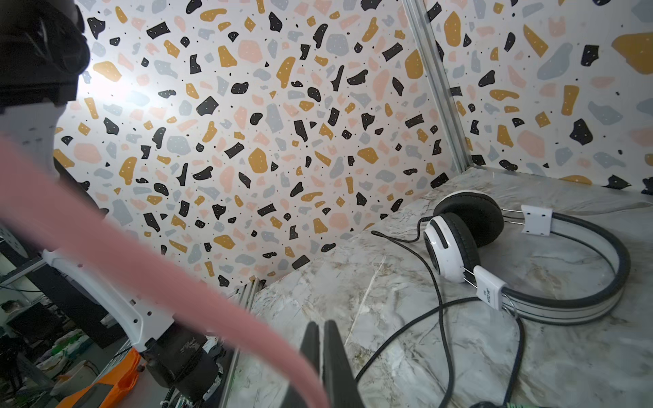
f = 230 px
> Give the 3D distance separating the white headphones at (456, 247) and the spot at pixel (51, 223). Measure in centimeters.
About 36.7 centimeters
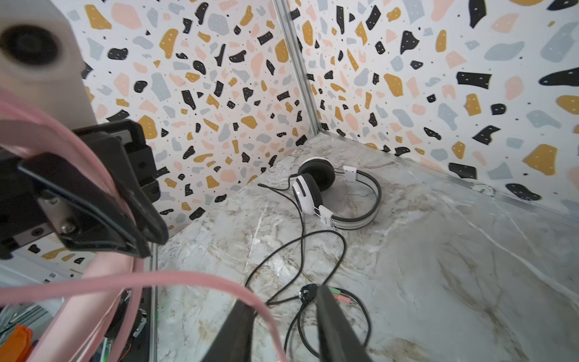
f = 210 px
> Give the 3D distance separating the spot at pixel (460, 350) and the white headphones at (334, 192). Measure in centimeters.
About 36.1 centimeters
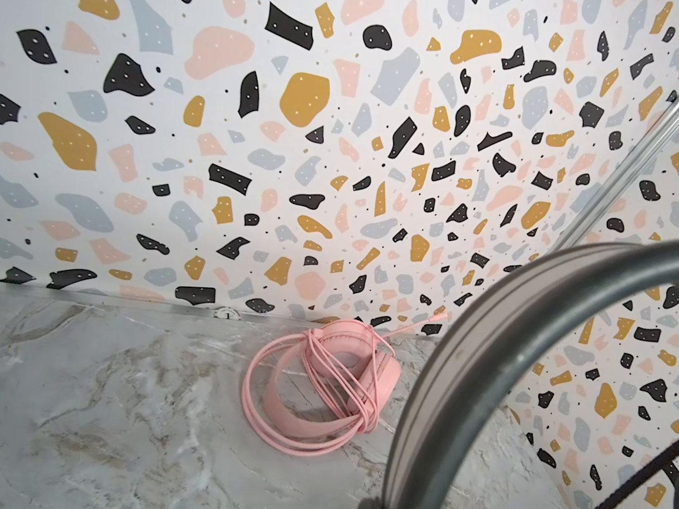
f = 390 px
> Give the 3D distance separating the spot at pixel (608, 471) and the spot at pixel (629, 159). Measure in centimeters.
About 57.3 centimeters
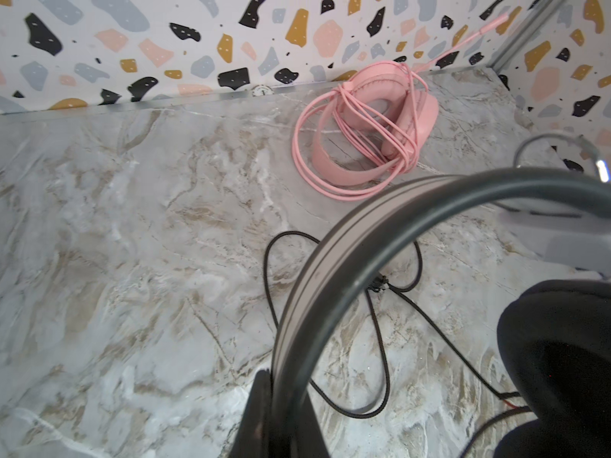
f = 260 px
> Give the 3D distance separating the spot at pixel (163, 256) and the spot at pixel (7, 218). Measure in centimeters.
About 18.6 centimeters
